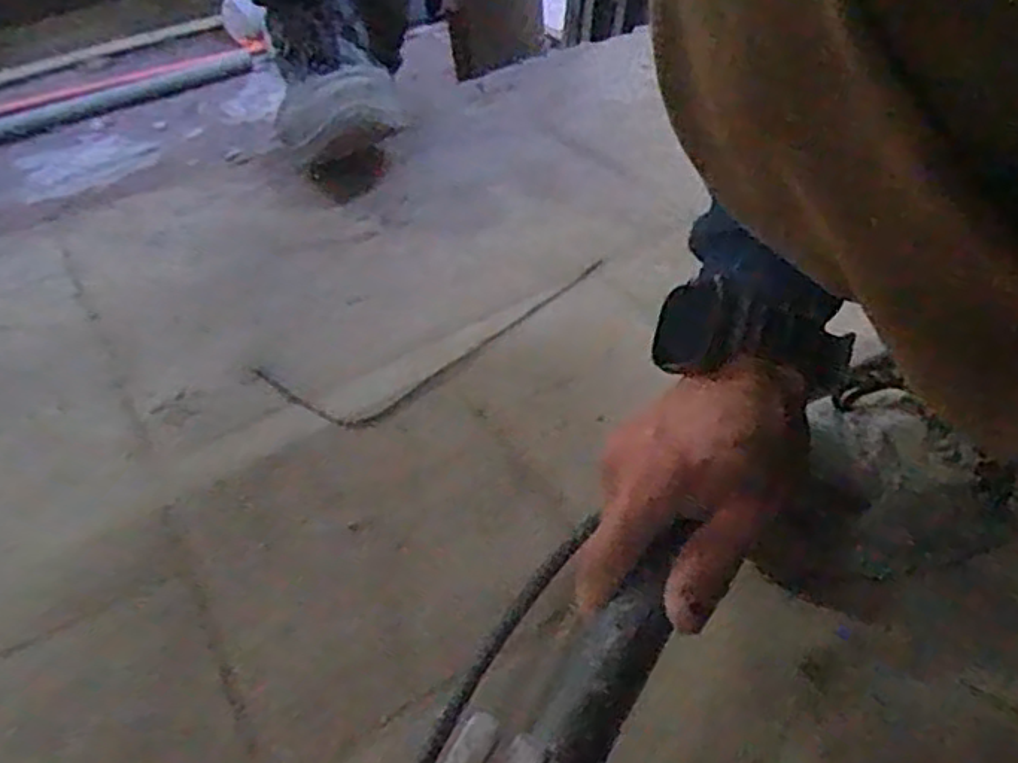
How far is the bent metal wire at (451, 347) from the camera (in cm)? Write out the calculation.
Edge pixels: (253, 374), (603, 263)
Physical size ≈ 27.2 cm
Apparent size = √((603 − 253)² + (374 − 263)²) = 367 px
Focal length ≈ 850 px
Distance = focal length × physical size / apparent size = 850 × 27.2 / 367 = 63.0 cm
